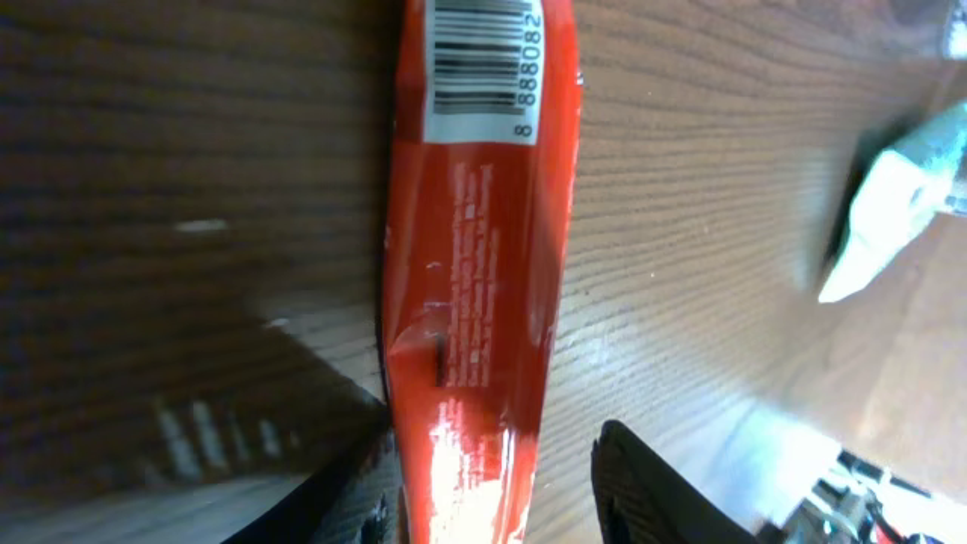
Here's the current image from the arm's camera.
What's the lateral misalignment of the red packet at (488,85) relative to the jaws, in cm?
=> right by 0.1cm
How should the TCP move vertically in its camera image, up or down, to point straight at the red packet?
[1] up
[2] down
=> [1]
